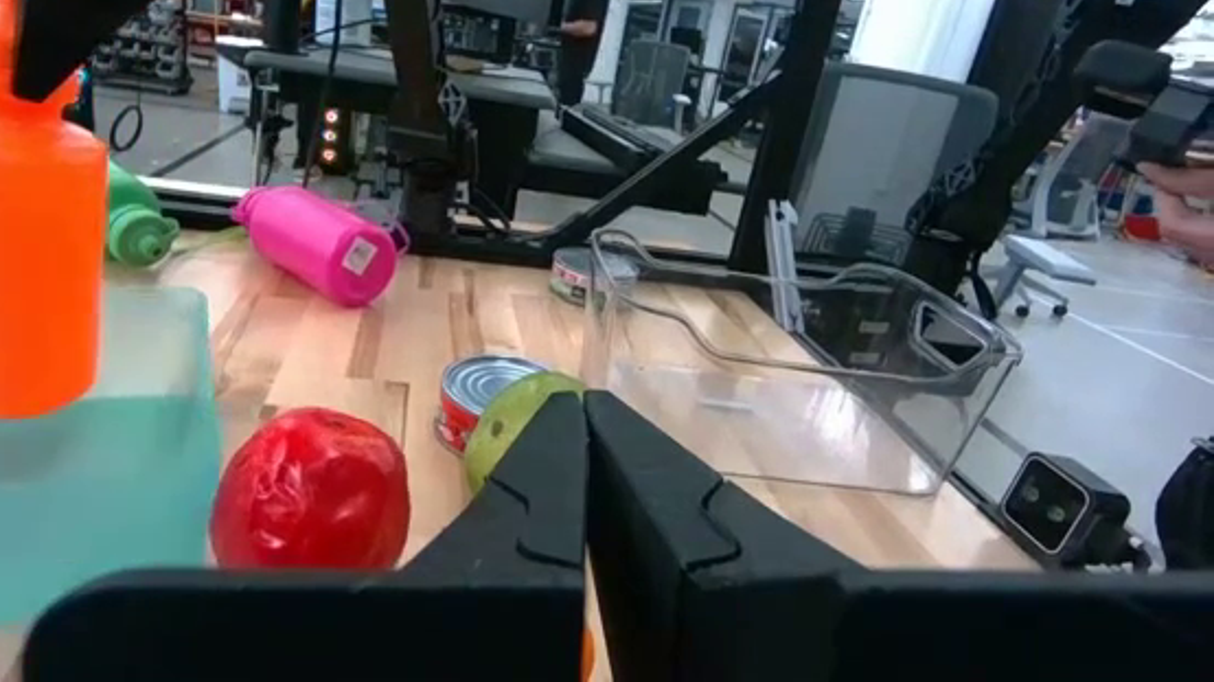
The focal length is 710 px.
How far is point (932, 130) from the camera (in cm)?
197.2
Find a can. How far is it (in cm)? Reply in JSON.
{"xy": [480, 376], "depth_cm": 44.5}
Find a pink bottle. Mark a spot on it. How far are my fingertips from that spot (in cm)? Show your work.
Where the fingertips would meet: at (584, 419), depth ≈ 11.0 cm
Pink bottle: at (310, 235), depth ≈ 58.9 cm
Ahead = object depth - fingertip depth = 58.9 - 11.0 = 47.9 cm
Right of the fingertips ≈ -18.4 cm
Down from the fingertips ≈ -6.8 cm
Total distance = sqrt(ahead^2 + right^2 + down^2) = sqrt(47.9^2 + (-18.4)^2 + (-6.8)^2) = 51.8 cm
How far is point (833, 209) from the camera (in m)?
2.099
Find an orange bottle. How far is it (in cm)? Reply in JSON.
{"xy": [9, 165], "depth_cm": 29.3}
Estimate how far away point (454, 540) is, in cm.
6.3
